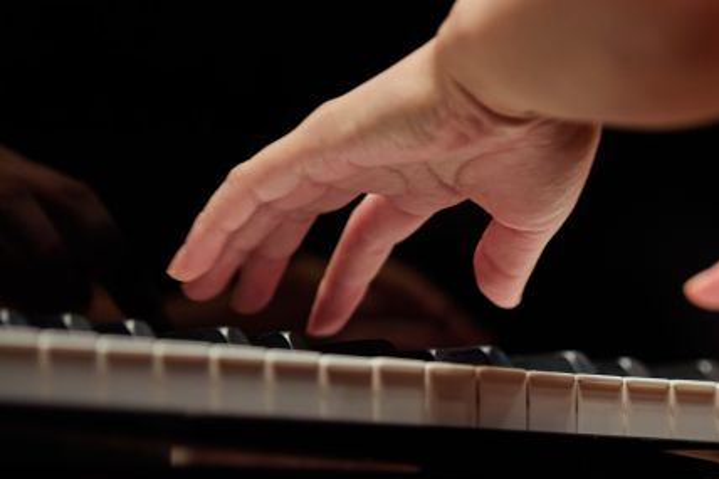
To grasp the white piano key @ (69, 367), the gripper must open about 23 mm.
The distance separating the white piano key @ (69, 367) and the black piano key @ (556, 362) is roughly 247 mm.
